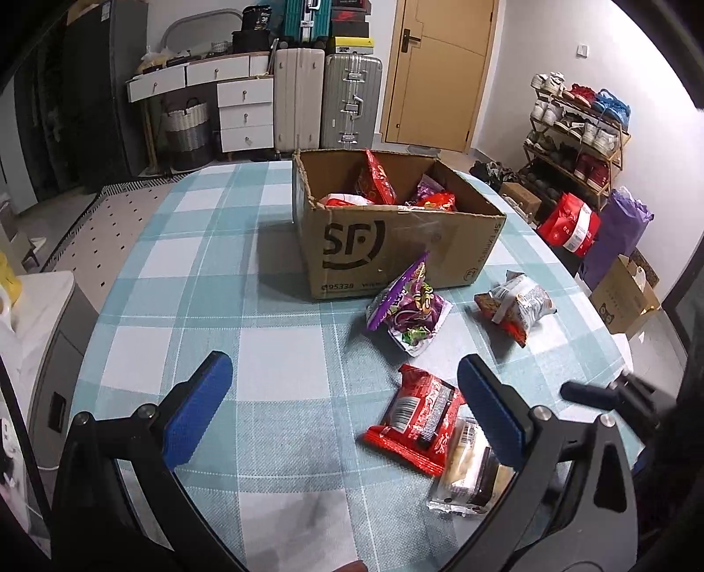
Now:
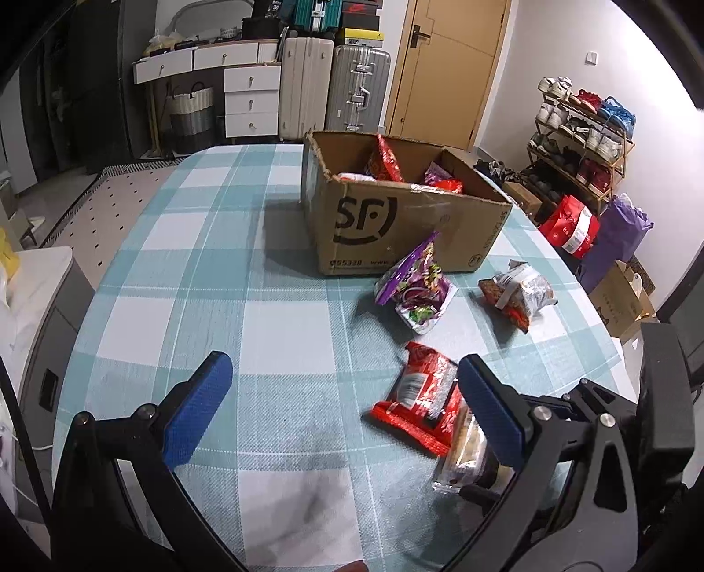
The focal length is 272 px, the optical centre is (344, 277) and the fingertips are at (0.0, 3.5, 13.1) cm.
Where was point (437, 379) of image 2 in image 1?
[430, 402]
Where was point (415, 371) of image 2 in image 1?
[407, 395]
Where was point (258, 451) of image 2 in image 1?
[257, 475]
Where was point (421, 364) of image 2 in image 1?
[413, 387]
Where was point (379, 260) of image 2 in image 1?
[371, 282]
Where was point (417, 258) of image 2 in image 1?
[408, 280]
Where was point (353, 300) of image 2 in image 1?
[346, 323]
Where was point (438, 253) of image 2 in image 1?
[430, 271]
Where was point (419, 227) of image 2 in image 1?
[409, 247]
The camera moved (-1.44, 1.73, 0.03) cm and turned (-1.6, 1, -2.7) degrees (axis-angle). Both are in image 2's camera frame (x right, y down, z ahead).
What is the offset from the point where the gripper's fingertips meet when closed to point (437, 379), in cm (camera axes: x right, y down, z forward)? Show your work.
Same point in image 1: (430, 402)
Lens distortion: large, but it mostly cancels out here
Corrected for the turn = (430, 402) rotated by (1.6, -1, 2.7) degrees = (418, 396)
Parallax in x = 418 - 437 = -19 px
Pixels from centre = 418 - 344 = 74 px
Depth = (focal length * move right - pixels from centre * move ahead) / parallax = (272 * (-1.44) - 74 * 0.03) / (-19) = (-391.68 - 2.22) / (-19) = -393.9 / (-19) = 20.7 cm
Right of the camera ~ 7.8 cm
Down from the camera ~ 8.6 cm
Offset = (right, down, depth) - fingertips = (7.8, 8.6, 20.7) - (0.0, 3.5, 13.1) = (7.8, 5.1, 7.6) cm
Between the fingers? no
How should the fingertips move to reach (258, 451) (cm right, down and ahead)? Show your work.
Same point in image 1: (257, 475)
Lens distortion: too large to triangulate
Estimated depth ~ 17.5 cm
Right of the camera ~ -6.9 cm
Down from the camera ~ 13.9 cm
Offset = (right, down, depth) - fingertips = (-6.9, 13.9, 17.5) - (0.0, 3.5, 13.1) = (-6.9, 10.4, 4.4) cm
Between the fingers? no
